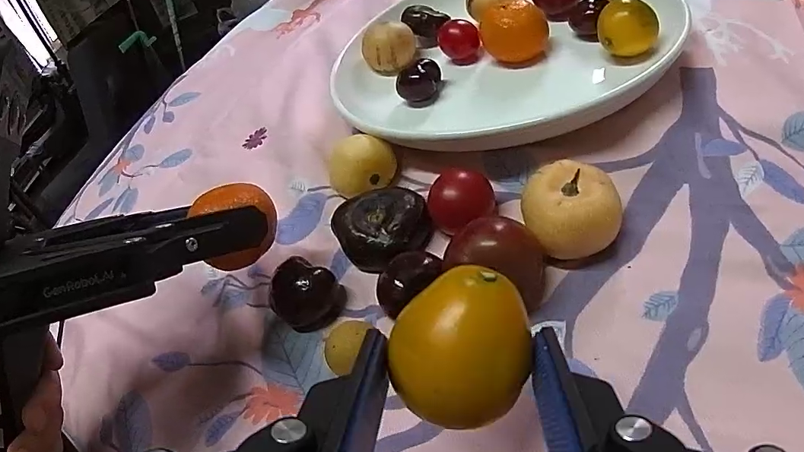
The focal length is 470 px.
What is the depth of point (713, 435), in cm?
13.3
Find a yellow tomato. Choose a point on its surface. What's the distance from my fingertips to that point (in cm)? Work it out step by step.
Where the fingertips would meet: at (466, 353), depth ≈ 12.9 cm
Yellow tomato: at (459, 345), depth ≈ 10.7 cm
Forward = object depth − fingertip depth = 10.7 − 12.9 = -2.2 cm
Right of the fingertips ≈ -0.2 cm
Down from the fingertips ≈ -0.8 cm
Straight-line distance = √(forward² + right² + down²) = √((-2.2)² + (-0.2)² + (-0.8)²) = 2.3 cm
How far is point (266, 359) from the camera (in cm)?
20.8
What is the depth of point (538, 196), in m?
0.198
